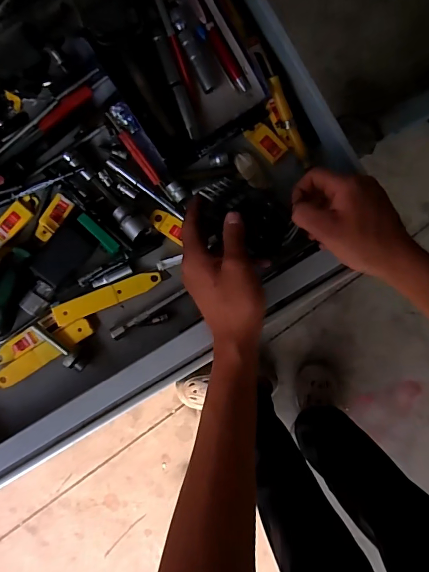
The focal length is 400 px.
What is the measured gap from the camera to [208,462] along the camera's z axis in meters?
0.33

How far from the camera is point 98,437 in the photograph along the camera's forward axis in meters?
1.17

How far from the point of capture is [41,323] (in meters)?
0.47

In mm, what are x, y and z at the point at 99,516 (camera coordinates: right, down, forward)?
(-342, 678, 1207)

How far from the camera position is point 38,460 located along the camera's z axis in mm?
447

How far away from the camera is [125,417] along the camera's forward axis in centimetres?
118.1

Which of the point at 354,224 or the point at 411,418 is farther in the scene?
the point at 411,418

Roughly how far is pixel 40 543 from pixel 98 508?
18.5cm

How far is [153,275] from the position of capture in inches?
18.51

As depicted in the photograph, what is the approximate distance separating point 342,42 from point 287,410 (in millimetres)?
1016

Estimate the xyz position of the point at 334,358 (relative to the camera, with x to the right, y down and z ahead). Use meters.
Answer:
(0.342, 0.205, 1.155)

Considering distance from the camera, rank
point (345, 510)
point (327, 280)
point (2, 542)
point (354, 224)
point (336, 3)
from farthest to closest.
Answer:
1. point (2, 542)
2. point (336, 3)
3. point (345, 510)
4. point (327, 280)
5. point (354, 224)

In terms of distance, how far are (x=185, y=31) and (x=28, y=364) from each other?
426 mm

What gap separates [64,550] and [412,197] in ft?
4.72

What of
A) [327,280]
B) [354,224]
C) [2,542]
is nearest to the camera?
[354,224]

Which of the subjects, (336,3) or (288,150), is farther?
(336,3)

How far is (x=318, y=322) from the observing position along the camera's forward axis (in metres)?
1.14

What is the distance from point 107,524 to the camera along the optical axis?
121.9 centimetres

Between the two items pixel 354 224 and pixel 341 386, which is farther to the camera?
pixel 341 386

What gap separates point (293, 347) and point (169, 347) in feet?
2.57

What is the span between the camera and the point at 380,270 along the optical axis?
349mm

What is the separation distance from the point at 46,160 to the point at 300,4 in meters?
0.93

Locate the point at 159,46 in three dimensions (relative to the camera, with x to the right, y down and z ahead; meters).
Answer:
(-0.061, -0.268, 0.426)
